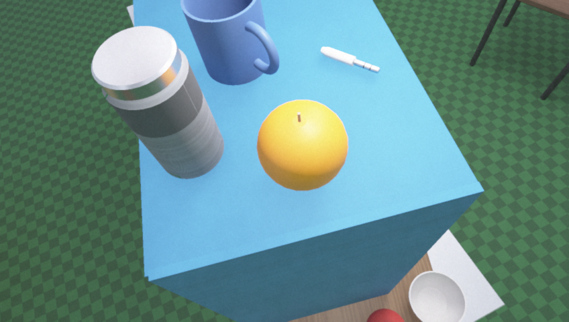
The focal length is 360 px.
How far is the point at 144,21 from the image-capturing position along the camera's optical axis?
0.472 metres

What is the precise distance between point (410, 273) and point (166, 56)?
2.429ft

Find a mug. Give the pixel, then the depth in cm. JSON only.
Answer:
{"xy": [231, 39], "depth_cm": 34.6}

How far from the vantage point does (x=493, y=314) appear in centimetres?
135.7

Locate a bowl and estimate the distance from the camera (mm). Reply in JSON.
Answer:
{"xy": [437, 298], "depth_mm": 768}

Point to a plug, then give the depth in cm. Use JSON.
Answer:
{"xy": [347, 59], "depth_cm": 39.2}

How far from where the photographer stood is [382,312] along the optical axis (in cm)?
71.0

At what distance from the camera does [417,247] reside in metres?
0.448

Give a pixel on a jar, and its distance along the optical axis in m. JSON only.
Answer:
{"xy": [159, 99], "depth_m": 0.249}

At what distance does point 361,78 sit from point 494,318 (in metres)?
1.376

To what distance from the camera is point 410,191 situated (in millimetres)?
320

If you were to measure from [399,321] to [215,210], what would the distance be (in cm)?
53.7

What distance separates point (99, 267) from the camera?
159.9cm

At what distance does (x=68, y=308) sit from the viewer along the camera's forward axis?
1.524 meters

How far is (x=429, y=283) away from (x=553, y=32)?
1975mm

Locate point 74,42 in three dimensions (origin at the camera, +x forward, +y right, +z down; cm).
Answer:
(236.8, -138.6, -78.3)

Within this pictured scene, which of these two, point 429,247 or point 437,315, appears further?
point 437,315

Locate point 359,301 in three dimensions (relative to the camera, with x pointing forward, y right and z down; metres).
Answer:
(0.779, 0.163, 0.306)

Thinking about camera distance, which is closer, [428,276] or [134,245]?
[428,276]

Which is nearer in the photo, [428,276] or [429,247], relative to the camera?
[429,247]

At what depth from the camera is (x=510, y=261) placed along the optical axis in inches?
56.79
